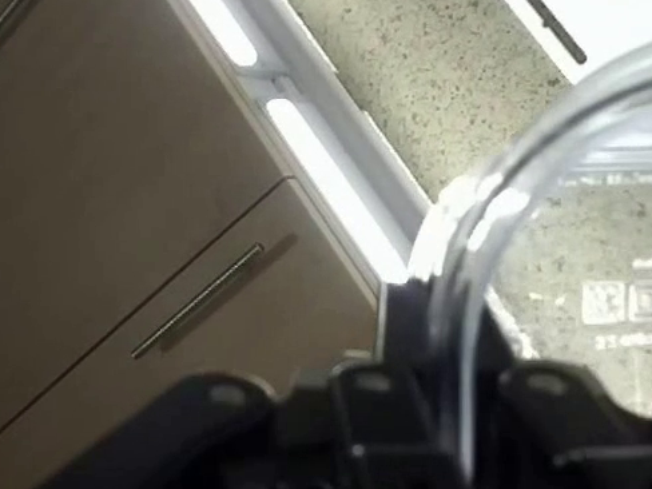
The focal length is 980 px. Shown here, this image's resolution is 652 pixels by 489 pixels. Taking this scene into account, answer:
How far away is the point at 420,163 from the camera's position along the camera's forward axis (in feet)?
3.99

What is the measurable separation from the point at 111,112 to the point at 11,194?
16.4cm

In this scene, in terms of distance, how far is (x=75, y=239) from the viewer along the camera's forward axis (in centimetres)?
103.2

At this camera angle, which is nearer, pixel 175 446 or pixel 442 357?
pixel 175 446

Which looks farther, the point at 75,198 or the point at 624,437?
the point at 75,198

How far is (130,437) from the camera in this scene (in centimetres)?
11.2

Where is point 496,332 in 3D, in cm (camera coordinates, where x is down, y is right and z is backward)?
(1.3, 2.5, -15.0)

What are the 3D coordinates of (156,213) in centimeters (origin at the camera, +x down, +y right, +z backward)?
(-3.2, -17.3, -98.6)

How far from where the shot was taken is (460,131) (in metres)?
1.19

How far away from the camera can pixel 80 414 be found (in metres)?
1.05

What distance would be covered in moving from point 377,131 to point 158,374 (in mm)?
423

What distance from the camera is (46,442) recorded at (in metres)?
1.07

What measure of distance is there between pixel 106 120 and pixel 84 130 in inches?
1.16

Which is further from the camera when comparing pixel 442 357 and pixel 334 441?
pixel 442 357

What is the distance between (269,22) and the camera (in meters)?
1.19

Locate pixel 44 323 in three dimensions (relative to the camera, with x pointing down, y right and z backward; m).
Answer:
(0.088, -0.311, -1.060)

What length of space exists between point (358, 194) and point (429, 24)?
0.23 metres

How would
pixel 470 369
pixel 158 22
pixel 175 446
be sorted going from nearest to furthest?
pixel 175 446 < pixel 470 369 < pixel 158 22

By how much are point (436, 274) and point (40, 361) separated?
0.98 metres

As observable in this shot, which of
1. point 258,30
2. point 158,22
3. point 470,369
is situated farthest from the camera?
point 258,30

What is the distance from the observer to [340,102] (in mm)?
1208

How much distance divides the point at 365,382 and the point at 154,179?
0.88 metres

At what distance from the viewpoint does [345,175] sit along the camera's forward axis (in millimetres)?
1125
